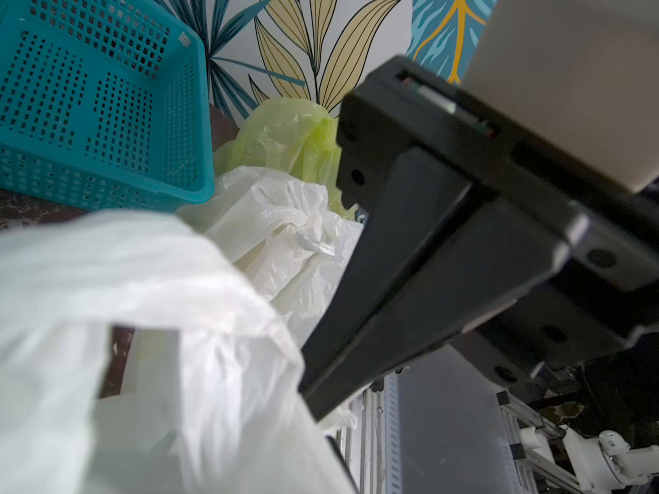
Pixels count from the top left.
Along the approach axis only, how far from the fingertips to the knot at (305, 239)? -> 26.0 centimetres
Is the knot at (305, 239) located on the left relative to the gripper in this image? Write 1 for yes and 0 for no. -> 0
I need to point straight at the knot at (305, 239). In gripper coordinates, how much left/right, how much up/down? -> 1.2 centimetres to the right and 3.5 centimetres down
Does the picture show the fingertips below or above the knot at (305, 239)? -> below
